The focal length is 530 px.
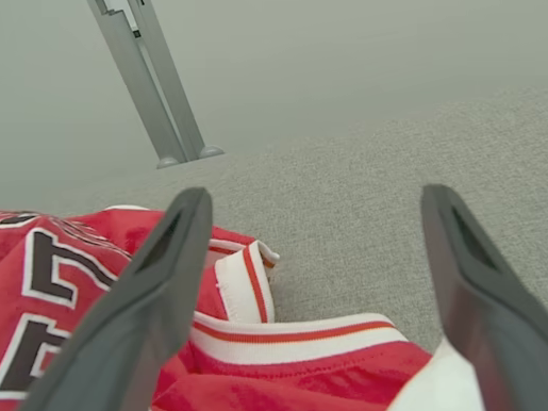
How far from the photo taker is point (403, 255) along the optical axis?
0.950 feet

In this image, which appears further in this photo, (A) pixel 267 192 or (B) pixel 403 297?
(A) pixel 267 192

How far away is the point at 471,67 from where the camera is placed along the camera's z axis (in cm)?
73.5

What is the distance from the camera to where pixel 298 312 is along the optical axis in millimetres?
274

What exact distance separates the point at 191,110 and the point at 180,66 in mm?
69

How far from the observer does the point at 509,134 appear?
14.55 inches

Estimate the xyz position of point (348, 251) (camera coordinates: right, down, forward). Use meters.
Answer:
(0.043, 0.027, 0.303)

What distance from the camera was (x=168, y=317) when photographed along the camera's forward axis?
0.085 meters

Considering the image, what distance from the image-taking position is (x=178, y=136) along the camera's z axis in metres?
0.808

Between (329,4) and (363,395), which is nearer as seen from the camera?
(363,395)

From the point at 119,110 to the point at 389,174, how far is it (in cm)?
53.6

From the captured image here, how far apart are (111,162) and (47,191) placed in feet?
0.393

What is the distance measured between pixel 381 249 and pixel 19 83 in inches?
26.07

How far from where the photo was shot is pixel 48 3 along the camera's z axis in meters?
0.701

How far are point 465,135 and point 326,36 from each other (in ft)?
1.264

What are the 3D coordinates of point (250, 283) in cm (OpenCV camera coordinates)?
(-1.0, 3.6, 24.9)

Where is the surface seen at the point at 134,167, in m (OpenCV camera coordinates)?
(-0.217, -0.059, 0.832)

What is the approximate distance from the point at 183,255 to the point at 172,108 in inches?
28.43

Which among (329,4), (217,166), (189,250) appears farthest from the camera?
(329,4)

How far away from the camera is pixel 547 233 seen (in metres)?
0.275

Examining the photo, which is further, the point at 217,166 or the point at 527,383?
the point at 217,166

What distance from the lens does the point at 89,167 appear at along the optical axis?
0.834 m

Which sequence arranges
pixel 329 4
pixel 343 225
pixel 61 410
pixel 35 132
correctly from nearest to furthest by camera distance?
pixel 61 410, pixel 343 225, pixel 329 4, pixel 35 132
